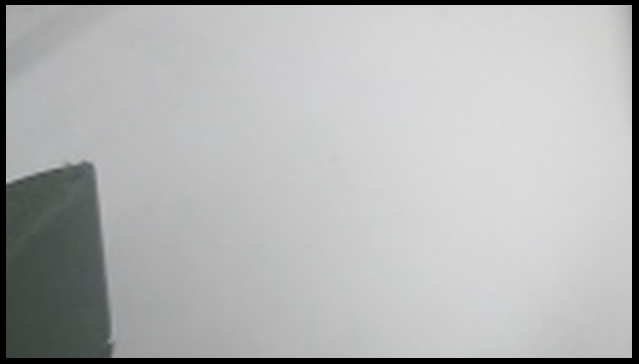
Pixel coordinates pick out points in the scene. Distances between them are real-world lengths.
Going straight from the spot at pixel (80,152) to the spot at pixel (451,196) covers 7.6 centimeters.
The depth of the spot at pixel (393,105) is 17.3 centimeters.
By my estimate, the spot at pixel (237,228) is 15.5 centimeters from the camera.
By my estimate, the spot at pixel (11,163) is 16.2 centimeters from the camera.
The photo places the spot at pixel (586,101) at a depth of 17.5 centimeters.
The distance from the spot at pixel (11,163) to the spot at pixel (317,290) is 6.7 centimeters.
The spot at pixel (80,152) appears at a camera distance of 16.4 centimeters.
